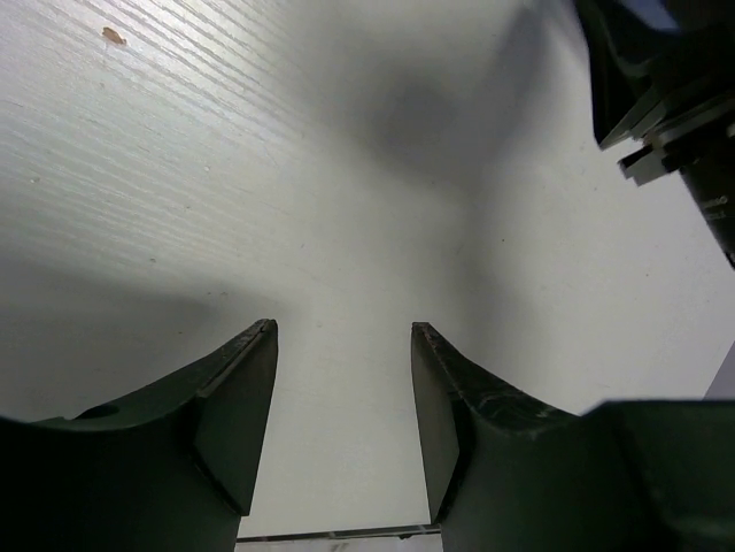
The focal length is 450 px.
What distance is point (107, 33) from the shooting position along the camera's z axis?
5.83 inches

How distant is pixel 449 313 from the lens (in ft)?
0.946

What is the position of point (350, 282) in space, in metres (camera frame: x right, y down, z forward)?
(-0.004, 0.001, 0.237)

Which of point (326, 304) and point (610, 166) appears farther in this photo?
point (610, 166)

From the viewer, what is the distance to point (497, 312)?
0.316 meters

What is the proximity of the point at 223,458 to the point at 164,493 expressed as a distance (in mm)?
27

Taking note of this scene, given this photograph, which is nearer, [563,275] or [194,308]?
[194,308]

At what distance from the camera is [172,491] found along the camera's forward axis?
68mm

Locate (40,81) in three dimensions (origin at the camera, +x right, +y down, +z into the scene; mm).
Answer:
(-102, -64, 143)

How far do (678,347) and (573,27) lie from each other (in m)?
0.445

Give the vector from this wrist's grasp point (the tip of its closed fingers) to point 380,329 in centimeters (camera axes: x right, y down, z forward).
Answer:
(1.8, 1.1, 11.1)

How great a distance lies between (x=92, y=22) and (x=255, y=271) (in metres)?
0.108

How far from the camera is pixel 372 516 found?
0.316 metres

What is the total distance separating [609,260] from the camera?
379 mm

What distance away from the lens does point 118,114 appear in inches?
6.19

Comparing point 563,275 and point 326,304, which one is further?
point 563,275

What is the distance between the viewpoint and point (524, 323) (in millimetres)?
340

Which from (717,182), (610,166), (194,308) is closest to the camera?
(717,182)

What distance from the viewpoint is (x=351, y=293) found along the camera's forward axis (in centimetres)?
24.0

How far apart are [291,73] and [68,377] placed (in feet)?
0.497

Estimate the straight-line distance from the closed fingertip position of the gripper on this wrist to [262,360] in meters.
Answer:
0.033

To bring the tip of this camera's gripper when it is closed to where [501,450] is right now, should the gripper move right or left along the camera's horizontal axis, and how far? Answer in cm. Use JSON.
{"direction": "right", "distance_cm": 2.3}

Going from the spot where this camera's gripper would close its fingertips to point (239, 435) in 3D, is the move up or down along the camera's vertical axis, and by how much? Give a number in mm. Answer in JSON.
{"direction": "down", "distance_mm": 19}

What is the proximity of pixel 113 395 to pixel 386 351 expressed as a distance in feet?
0.474

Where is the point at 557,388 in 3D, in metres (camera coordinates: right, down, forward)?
(0.179, 0.097, 0.404)

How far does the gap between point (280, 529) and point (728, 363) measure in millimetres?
751

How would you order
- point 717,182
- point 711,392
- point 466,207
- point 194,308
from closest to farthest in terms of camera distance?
1. point 717,182
2. point 194,308
3. point 466,207
4. point 711,392
